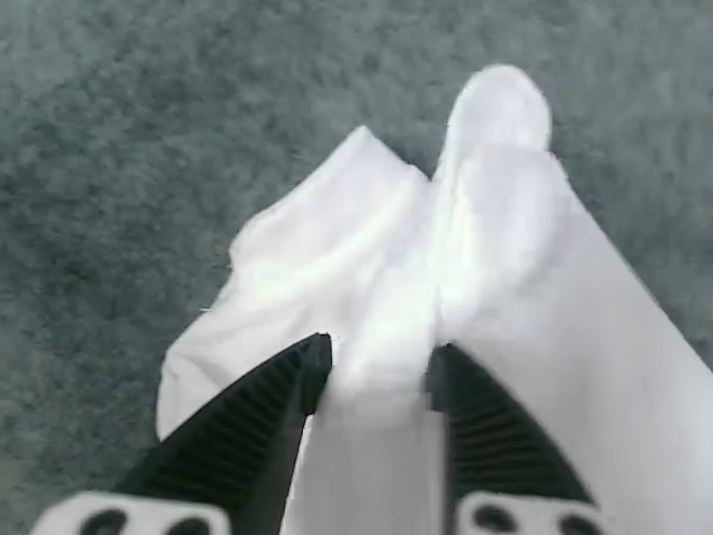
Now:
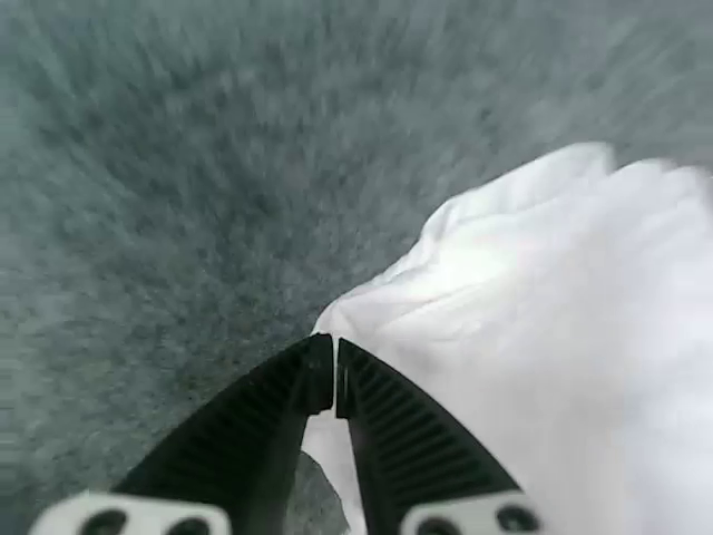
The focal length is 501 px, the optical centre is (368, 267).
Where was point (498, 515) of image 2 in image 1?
on the gripper
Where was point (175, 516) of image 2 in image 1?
on the gripper
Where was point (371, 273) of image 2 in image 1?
[179, 327]
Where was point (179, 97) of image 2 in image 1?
out of view
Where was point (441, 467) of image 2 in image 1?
on the gripper
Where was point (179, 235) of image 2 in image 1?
out of view
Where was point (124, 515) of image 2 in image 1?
on the gripper
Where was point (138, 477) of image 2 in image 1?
on the gripper
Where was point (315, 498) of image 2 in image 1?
out of view
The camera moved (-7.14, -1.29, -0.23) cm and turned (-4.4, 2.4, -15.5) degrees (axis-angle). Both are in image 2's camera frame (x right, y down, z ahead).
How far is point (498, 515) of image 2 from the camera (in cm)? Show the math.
In image 1: it moves with the camera, so can't triangulate
Estimated depth ≈ 7.4 cm
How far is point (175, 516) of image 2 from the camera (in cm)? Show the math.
In image 1: it moves with the camera, so can't triangulate
Estimated depth ≈ 7.1 cm
